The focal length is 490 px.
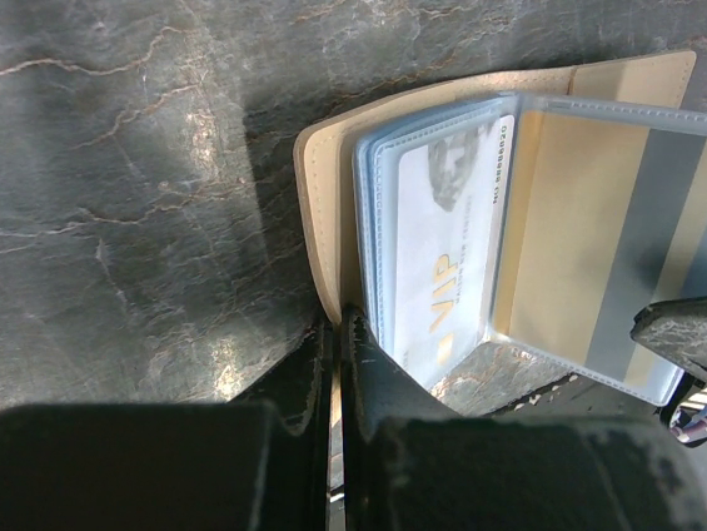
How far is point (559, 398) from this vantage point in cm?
27.4

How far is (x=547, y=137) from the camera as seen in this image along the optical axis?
14.6cm

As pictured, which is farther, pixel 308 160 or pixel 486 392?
pixel 486 392

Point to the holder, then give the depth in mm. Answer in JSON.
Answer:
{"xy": [325, 194], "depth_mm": 113}

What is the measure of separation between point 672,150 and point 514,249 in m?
0.06

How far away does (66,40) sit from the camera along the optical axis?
88 mm

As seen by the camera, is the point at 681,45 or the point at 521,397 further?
the point at 521,397

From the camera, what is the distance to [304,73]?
115 mm

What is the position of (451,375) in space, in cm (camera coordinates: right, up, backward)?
(4.1, -4.6, -20.6)

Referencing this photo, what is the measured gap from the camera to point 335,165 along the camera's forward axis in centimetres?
11.3

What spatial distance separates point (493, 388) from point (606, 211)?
4.45 inches

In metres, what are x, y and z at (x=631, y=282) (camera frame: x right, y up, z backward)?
(0.085, -0.005, -0.150)

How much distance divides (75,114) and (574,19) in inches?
5.81

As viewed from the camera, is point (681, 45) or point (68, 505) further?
point (681, 45)

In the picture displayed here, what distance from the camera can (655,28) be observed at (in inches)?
7.02

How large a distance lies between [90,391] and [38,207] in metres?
0.05

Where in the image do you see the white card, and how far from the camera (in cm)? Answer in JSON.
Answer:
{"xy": [437, 269], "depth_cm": 14.5}

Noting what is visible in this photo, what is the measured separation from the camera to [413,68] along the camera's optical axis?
13.1 centimetres

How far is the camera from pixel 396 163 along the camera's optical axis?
0.12m
